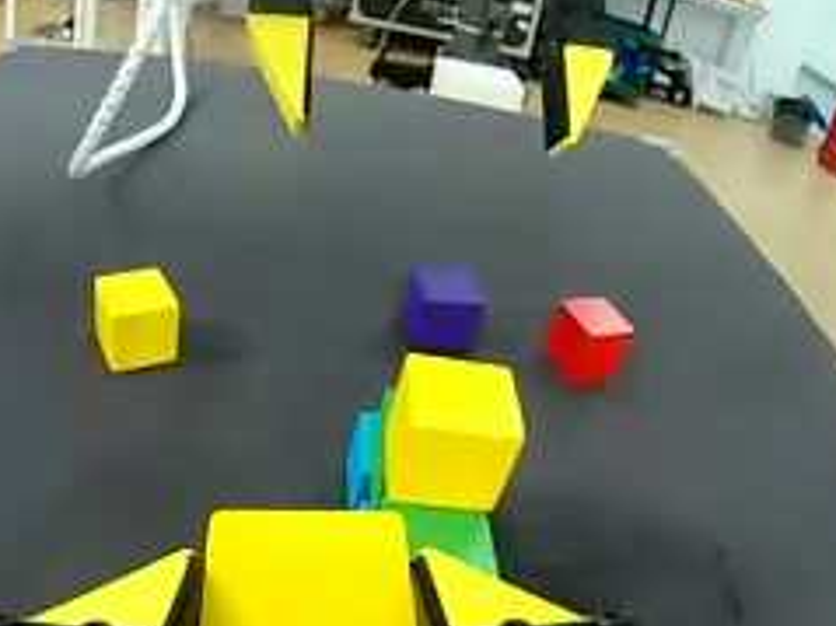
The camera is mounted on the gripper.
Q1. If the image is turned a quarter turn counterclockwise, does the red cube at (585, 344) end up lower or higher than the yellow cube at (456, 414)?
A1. higher

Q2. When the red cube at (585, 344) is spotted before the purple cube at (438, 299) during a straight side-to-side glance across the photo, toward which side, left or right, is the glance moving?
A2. left

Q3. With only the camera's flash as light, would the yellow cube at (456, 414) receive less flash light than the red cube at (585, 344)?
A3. no

